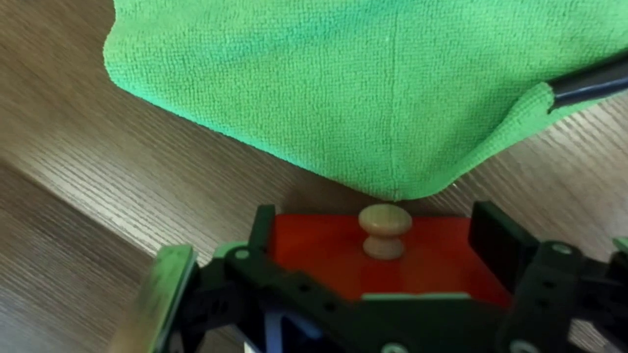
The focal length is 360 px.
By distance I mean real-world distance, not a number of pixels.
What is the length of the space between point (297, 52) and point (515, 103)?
0.376ft

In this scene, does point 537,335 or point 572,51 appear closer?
point 537,335

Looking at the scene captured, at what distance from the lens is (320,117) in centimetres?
19.3

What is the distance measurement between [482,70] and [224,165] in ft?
0.49

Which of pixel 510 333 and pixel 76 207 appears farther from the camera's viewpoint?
pixel 76 207

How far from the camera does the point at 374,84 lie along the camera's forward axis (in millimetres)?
187

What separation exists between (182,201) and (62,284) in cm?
11.6

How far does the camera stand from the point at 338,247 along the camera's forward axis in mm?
174

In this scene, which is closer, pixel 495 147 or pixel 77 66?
pixel 495 147

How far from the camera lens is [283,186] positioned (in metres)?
0.21

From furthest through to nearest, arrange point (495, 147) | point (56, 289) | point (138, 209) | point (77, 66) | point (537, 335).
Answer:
point (56, 289)
point (138, 209)
point (77, 66)
point (495, 147)
point (537, 335)

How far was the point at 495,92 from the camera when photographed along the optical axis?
7.27 inches

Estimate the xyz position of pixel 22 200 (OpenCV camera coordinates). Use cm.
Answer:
(-18.7, 1.5, 23.1)

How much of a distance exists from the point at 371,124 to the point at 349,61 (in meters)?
0.04

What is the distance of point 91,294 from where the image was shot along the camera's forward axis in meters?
0.25

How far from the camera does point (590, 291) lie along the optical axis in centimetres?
11.2

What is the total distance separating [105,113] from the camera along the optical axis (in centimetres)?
20.7

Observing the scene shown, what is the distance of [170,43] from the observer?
17.6 cm

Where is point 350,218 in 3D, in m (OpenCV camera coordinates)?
(0.021, 0.024, 0.204)

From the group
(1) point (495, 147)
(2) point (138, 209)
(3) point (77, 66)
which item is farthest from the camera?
(2) point (138, 209)

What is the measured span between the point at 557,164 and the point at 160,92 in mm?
217

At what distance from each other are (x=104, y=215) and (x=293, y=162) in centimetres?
13.0

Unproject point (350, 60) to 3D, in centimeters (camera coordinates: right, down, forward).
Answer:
(1.9, -6.0, 18.4)
